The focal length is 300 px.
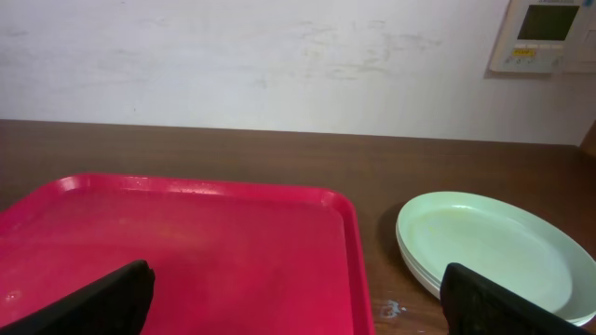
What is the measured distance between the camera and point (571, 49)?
0.52 m

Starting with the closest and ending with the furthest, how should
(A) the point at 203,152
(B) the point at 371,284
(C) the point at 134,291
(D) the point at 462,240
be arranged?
(C) the point at 134,291
(B) the point at 371,284
(D) the point at 462,240
(A) the point at 203,152

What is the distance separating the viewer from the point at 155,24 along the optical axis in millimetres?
533

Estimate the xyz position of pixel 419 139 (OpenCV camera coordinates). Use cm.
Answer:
(25.1, -5.5, 60.9)

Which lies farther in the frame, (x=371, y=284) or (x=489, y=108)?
(x=489, y=108)

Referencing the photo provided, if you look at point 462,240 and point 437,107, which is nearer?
point 462,240

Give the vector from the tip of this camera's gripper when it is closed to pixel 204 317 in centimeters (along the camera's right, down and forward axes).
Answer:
(-7.8, 9.6, 16.4)

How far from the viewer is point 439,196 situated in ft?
1.31

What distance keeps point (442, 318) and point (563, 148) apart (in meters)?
0.54

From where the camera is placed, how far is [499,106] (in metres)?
0.58

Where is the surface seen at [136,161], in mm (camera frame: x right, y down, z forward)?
(-261, -8, 494)

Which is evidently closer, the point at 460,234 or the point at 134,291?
the point at 134,291

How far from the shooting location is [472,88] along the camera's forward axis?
1.853 feet

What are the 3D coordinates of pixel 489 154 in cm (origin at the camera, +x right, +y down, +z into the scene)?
(35.9, -2.1, 55.5)

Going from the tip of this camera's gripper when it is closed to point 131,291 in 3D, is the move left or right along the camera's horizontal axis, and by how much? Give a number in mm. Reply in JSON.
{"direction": "left", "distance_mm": 45}

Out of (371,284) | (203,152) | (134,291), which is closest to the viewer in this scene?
(134,291)

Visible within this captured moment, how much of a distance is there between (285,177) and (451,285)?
1.249 feet

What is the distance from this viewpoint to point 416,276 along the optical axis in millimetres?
291

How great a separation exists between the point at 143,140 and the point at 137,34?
19.0cm

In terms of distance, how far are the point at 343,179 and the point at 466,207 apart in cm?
17.1

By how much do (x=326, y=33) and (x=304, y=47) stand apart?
0.149 ft

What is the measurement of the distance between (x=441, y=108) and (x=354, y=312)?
0.47 meters

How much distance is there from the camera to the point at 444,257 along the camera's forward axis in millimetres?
326

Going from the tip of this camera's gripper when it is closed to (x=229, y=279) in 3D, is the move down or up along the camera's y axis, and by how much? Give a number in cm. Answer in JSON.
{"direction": "down", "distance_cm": 7.6}

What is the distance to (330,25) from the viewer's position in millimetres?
523

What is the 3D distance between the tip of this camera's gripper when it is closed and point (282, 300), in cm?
20.3

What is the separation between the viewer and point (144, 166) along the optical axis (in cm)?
48.3
